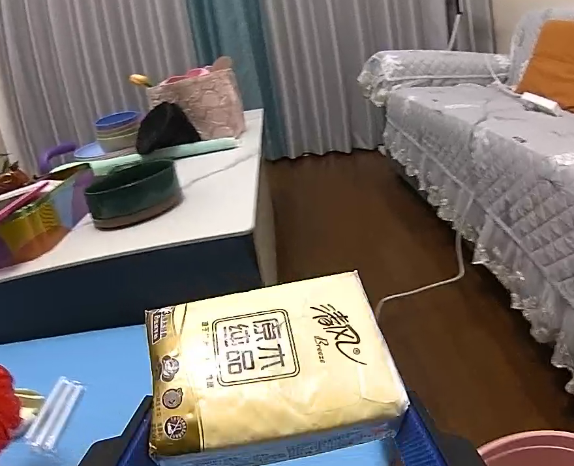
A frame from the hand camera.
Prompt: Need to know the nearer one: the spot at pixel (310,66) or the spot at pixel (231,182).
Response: spot at pixel (231,182)

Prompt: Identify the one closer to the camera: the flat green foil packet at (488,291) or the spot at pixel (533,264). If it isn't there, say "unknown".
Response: unknown

